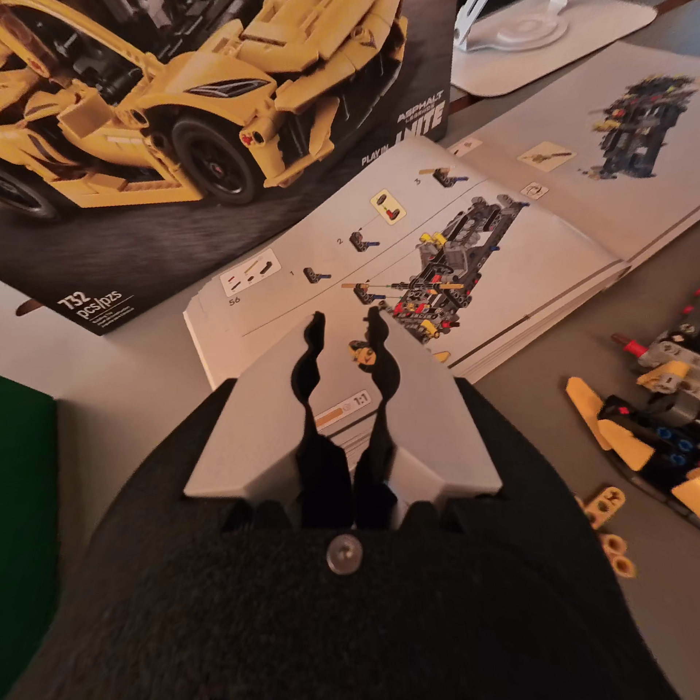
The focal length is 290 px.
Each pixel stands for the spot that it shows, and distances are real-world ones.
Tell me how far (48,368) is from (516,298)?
0.379m

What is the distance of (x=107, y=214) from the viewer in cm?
20.0

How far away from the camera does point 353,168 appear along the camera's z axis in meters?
0.269

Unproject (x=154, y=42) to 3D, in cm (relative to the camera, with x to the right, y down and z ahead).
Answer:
(-10.6, -16.6, 15.9)

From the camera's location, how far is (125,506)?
2.37 inches

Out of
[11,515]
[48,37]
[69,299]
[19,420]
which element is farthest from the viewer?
[69,299]

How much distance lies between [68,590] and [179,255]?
0.232m

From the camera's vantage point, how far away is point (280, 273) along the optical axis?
9.96 inches

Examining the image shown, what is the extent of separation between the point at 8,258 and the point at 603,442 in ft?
1.209

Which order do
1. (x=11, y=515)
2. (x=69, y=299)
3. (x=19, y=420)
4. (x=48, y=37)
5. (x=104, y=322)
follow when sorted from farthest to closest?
(x=104, y=322) → (x=69, y=299) → (x=19, y=420) → (x=11, y=515) → (x=48, y=37)

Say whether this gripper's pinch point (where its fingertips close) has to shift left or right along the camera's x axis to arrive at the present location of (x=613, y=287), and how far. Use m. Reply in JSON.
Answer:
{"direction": "right", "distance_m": 0.173}

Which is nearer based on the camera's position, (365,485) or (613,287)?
(365,485)

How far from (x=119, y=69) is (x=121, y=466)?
0.238m

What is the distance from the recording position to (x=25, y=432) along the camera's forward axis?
0.201 metres

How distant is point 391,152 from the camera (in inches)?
9.91

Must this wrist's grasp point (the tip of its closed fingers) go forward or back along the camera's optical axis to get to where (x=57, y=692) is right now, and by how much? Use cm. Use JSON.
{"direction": "back", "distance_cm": 11.5}

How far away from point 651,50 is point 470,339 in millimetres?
385

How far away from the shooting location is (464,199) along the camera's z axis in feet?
0.730

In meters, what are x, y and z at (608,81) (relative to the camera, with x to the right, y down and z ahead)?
(0.252, -0.262, 0.286)

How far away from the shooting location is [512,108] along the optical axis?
29.4cm

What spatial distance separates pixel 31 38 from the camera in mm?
139

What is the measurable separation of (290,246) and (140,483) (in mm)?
232

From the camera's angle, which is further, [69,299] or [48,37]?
[69,299]

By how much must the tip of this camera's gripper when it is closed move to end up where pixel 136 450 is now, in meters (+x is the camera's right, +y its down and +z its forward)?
(-0.149, 0.085, 0.052)

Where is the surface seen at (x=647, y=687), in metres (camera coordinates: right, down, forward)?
(0.040, 0.046, 0.040)

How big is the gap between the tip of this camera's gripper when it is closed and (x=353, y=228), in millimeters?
129
